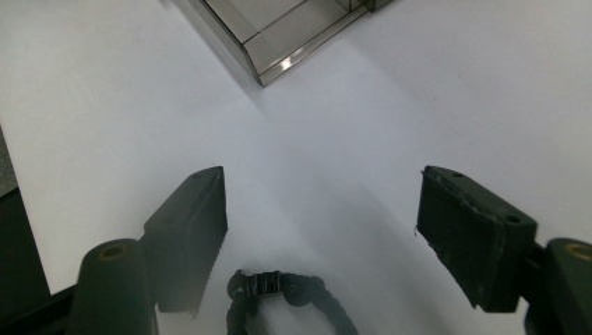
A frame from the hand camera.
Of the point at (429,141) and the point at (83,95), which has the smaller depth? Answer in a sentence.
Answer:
The point at (429,141) is closest.
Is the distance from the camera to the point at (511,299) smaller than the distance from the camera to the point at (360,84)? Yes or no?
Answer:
yes
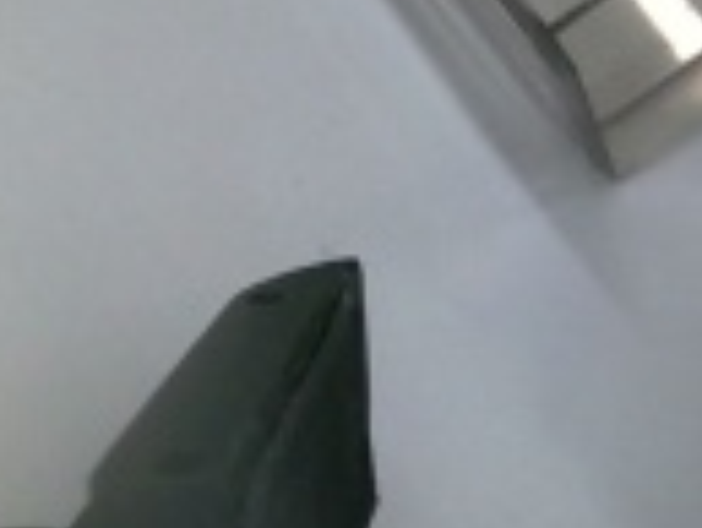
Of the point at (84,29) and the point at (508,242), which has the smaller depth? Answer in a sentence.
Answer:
The point at (508,242) is closest.
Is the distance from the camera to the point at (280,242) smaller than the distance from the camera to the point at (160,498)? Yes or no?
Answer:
no
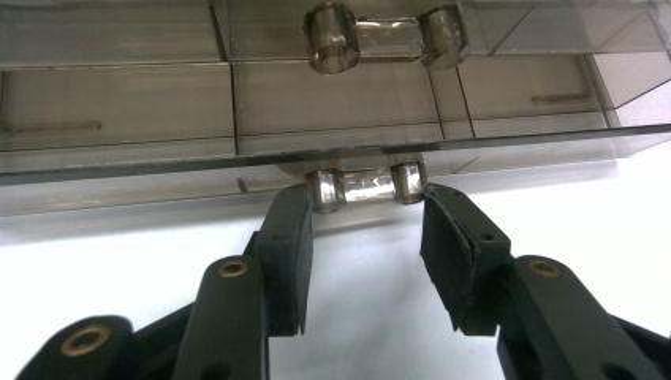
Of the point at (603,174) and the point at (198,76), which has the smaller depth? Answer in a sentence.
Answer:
The point at (198,76) is closest.
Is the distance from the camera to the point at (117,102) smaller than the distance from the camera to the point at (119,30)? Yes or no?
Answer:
no
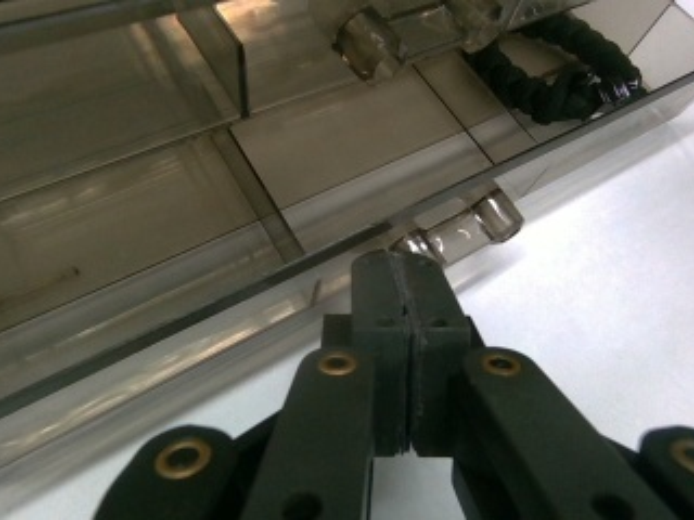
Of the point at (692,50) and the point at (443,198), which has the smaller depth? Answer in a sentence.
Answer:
The point at (443,198) is closest.
